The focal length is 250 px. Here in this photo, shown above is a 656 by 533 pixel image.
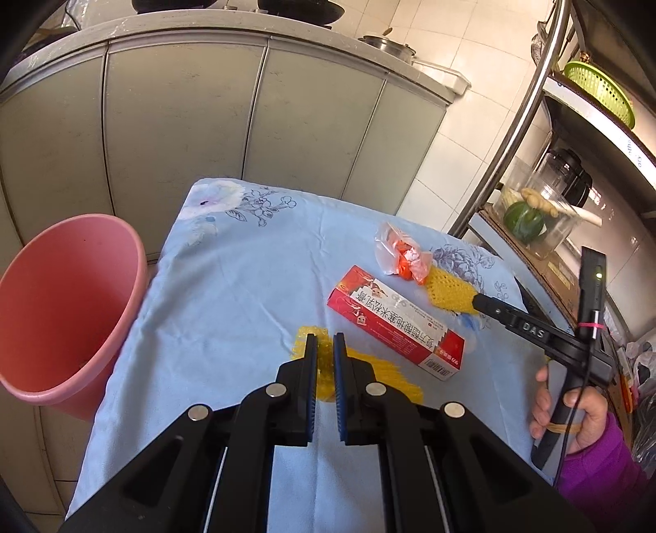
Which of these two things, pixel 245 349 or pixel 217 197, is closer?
pixel 245 349

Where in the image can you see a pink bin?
[61,311]

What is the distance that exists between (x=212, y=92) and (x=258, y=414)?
0.66 meters

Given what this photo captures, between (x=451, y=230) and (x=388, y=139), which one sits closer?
(x=451, y=230)

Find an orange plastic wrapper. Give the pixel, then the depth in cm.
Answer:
(404, 256), 27.5 cm

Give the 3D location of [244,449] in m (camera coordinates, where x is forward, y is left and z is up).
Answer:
(0.052, 0.021, -0.044)

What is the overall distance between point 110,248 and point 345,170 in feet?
2.61

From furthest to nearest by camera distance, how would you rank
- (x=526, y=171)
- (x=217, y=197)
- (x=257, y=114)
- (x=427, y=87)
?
(x=427, y=87) → (x=257, y=114) → (x=526, y=171) → (x=217, y=197)

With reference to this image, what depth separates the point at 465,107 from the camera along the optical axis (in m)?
0.74

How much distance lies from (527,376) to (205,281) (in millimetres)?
396

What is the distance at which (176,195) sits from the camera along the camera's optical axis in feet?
1.97

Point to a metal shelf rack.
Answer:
(533, 103)

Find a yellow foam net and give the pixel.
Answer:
[393, 378]

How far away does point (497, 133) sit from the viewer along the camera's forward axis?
671mm

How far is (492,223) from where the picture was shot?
46.6 centimetres

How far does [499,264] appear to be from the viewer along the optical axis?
36.8 centimetres

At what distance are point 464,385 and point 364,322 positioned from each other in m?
0.13

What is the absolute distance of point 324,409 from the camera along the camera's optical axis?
0.17 m

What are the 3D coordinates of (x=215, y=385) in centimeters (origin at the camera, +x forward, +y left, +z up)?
(15.3, 7.7, -7.5)

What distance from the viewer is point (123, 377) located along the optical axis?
0.12 meters

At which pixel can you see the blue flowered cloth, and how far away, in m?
(229, 295), 0.206 m

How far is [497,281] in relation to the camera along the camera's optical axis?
351 millimetres
